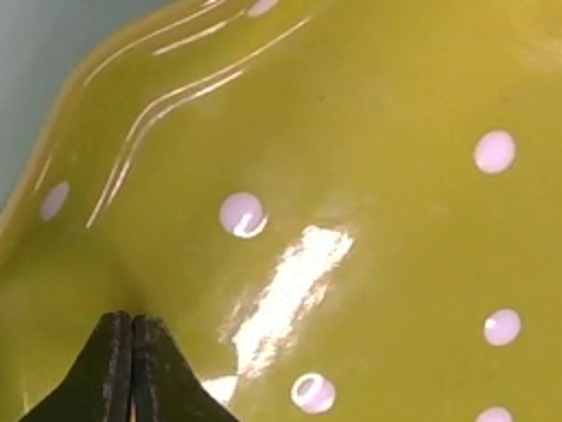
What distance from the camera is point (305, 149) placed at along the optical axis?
0.149m

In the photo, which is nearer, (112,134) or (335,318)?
(112,134)

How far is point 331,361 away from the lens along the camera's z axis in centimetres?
16.1

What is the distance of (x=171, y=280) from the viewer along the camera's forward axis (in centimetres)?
14.8

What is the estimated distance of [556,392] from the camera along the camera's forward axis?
0.176 meters

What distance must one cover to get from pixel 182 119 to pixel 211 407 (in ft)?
0.189

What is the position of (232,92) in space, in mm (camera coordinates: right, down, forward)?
(-8, -20, 143)

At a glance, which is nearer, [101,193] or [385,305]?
[101,193]

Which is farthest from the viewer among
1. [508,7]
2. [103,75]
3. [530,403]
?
[530,403]

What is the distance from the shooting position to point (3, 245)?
133mm

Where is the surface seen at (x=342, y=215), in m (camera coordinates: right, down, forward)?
(0.010, 0.001, 0.154)

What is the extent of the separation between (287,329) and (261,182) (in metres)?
0.028

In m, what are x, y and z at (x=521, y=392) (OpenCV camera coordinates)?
(0.046, 0.035, 0.173)

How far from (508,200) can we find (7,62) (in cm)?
9.1

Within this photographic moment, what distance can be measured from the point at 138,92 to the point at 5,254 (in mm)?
34

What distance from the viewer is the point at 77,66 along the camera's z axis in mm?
129

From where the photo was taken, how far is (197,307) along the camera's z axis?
15.0 centimetres

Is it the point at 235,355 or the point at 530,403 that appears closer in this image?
the point at 235,355

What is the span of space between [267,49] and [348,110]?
1.8 centimetres

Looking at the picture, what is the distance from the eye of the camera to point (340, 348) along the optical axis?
0.527 feet

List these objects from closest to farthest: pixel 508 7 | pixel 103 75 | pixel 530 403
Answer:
pixel 103 75
pixel 508 7
pixel 530 403

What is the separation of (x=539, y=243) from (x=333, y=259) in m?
0.039

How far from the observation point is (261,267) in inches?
5.99
